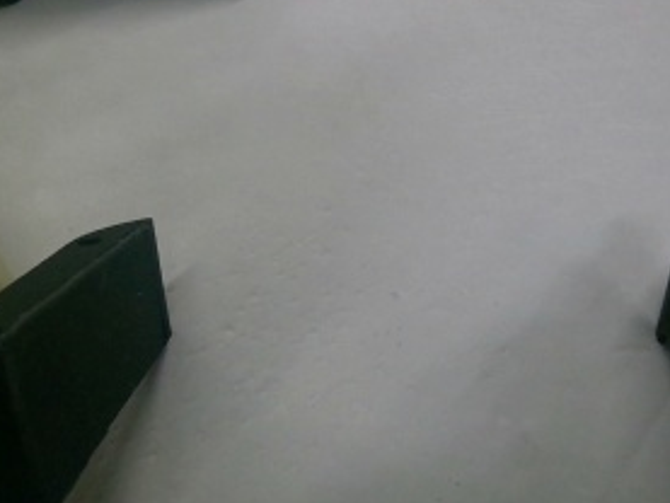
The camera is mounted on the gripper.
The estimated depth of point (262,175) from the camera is 11.3 cm.
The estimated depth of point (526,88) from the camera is 11.9 cm.
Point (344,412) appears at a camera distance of 9.1 cm.
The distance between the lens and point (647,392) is 8.9 cm.
